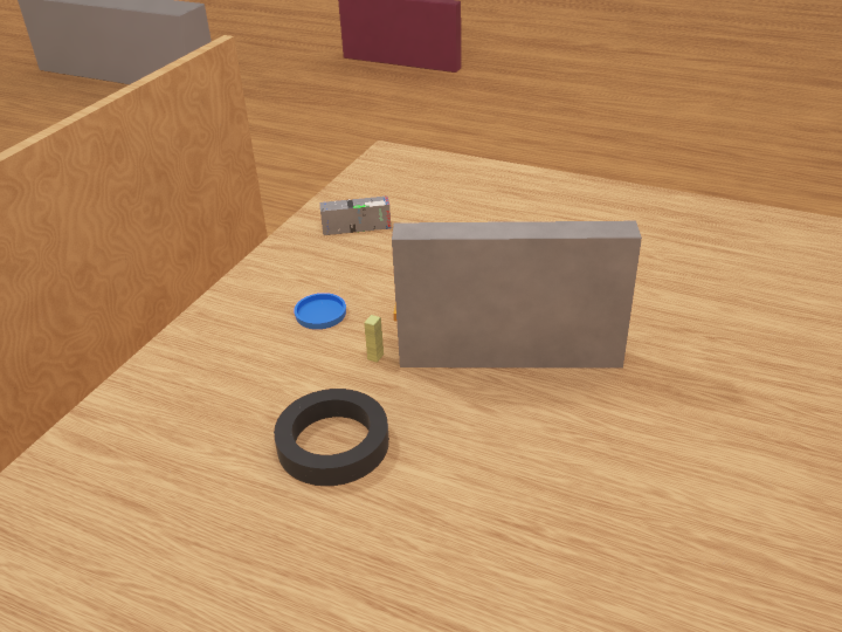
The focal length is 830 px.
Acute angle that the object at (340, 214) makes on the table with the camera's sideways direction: 8°
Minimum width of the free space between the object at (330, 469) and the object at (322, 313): 13.3 cm
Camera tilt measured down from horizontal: 37°
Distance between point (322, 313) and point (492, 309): 23.6 cm
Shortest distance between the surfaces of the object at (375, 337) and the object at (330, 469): 7.3 cm
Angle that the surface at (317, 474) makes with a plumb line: 1°
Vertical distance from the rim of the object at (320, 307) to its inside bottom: 0.7 cm
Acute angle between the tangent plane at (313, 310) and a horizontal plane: 0°
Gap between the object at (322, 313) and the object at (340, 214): 15.1 cm
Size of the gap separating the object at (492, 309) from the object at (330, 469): 7.5 cm
